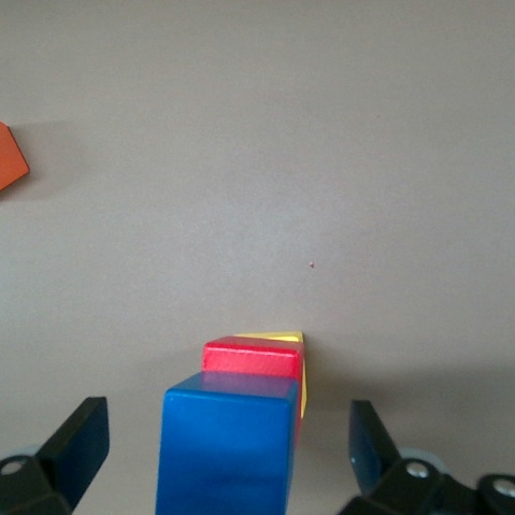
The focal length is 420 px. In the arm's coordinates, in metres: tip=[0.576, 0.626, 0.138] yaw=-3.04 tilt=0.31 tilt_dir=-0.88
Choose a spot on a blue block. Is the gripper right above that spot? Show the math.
Blue block: pixel (228, 434)
Spot straight below the gripper: (233, 411)
Error right in the image ≈ 0.000 m
Error up in the image ≈ -0.006 m
Image right, in the arm's axes = (cos(yaw), sin(yaw)) = (cos(-3.04), sin(-3.04)) = (-0.995, -0.101)
Image up, in the arm's axes = (-sin(yaw), cos(yaw)) = (0.101, -0.995)
Move = error right * image right + error up * image up = 0.000 * (-0.995, -0.101) + (-0.006) * (0.101, -0.995) = (-0.001, 0.006) m
Target = tip + move = (0.576, 0.626) + (-0.001, 0.006) = (0.575, 0.632) m
Distance to move = sqrt((-0.001)^2 + 0.006^2) = 0.006 m
Lined up (within 0.02 m)? 0.006 < 0.02, so yes
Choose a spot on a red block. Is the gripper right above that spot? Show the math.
Red block: pixel (247, 355)
Spot straight below the gripper: (233, 411)
Error right in the image ≈ -0.003 m
Error up in the image ≈ 0.018 m
Image right, in the arm's axes = (cos(yaw), sin(yaw)) = (cos(-3.04), sin(-3.04)) = (-0.995, -0.101)
Image up, in the arm's axes = (-sin(yaw), cos(yaw)) = (0.101, -0.995)
Move = error right * image right + error up * image up = -0.003 * (-0.995, -0.101) + 0.018 * (0.101, -0.995) = (0.005, -0.018) m
Target = tip + move = (0.576, 0.626) + (0.005, -0.018) = (0.581, 0.608) m
Distance to move = sqrt(0.005^2 + (-0.018)^2) = 0.019 m
Lined up (within 0.02 m)? 0.019 < 0.02, so yes
